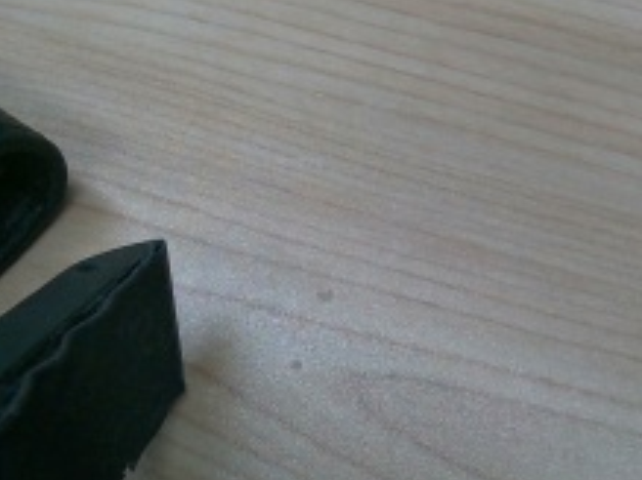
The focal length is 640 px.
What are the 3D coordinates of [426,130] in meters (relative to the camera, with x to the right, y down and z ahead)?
(0.019, -0.020, 0.114)

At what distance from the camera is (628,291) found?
0.095 meters

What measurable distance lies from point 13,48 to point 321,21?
61 mm

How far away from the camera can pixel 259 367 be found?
10.0 centimetres

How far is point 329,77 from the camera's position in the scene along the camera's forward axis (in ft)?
0.400

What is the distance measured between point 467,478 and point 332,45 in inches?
3.26

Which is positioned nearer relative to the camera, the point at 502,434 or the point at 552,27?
the point at 502,434

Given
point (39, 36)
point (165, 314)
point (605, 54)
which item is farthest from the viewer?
point (39, 36)

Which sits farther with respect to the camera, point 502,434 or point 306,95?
point 306,95

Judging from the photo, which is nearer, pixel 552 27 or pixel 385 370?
pixel 385 370

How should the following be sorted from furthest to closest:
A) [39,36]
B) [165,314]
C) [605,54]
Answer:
1. [39,36]
2. [605,54]
3. [165,314]

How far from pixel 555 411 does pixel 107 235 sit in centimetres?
7.8

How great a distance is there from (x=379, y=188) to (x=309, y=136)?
1.7 centimetres

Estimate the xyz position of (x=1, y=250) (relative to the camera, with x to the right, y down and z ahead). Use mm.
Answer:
(-51, 2, 114)

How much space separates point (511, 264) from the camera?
0.100 meters

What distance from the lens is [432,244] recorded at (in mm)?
104

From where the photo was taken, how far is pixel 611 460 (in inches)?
3.36

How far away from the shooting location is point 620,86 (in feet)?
0.364

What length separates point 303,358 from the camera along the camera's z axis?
0.099 m

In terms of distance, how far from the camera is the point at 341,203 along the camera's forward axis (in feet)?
0.360

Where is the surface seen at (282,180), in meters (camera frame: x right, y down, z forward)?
(-0.006, -0.010, 0.114)

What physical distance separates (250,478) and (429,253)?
0.140 ft
